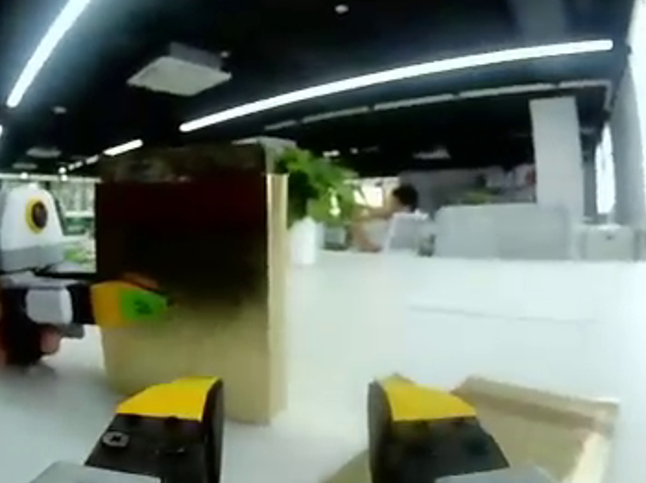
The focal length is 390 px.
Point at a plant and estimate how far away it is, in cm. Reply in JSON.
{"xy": [322, 187], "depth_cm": 98.4}
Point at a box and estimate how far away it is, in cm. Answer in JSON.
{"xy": [191, 220], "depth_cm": 23.0}
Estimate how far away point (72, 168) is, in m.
5.399
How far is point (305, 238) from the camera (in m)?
1.054
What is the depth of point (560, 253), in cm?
102.8
